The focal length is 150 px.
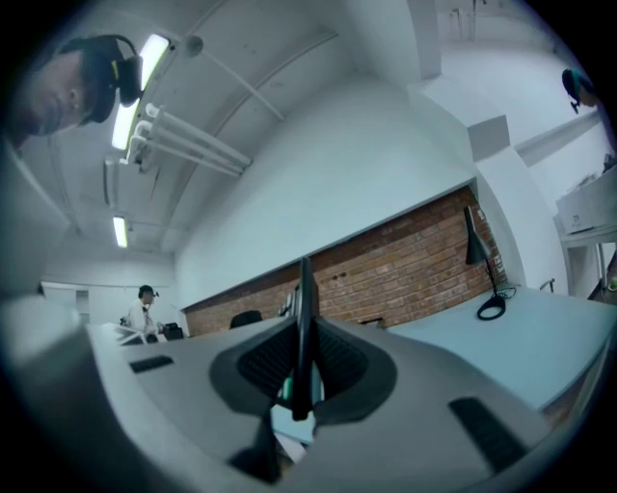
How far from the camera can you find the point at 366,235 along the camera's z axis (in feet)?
3.124

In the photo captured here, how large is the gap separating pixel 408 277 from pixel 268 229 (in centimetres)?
113.0

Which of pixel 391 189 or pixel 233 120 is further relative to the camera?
pixel 233 120

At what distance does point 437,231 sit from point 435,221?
0.062m

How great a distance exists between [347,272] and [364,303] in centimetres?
25.0

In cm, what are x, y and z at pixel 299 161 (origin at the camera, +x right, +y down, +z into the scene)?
(-8.5, -73.5, 115.4)

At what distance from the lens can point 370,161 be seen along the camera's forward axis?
843mm

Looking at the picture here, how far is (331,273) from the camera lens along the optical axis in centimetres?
105.5

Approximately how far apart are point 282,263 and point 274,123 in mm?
1697

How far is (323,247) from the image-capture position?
3.247ft

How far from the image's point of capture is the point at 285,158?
1244mm

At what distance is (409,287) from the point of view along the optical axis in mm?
778

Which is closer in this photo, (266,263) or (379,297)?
(379,297)

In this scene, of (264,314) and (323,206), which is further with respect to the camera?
(264,314)

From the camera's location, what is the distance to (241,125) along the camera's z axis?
135.0 centimetres

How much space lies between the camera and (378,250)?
0.903 meters

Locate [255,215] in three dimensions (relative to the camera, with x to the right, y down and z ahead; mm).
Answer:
(-522, -299, 1359)

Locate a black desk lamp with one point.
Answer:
(477, 249)
